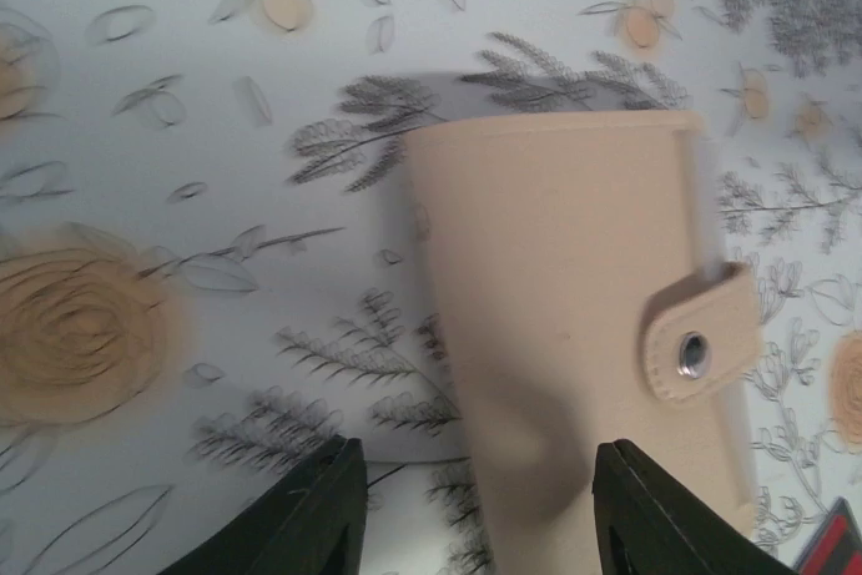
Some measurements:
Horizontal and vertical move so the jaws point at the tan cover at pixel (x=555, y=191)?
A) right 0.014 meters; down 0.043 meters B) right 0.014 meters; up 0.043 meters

B

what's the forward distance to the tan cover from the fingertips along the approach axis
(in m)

0.027 meters.

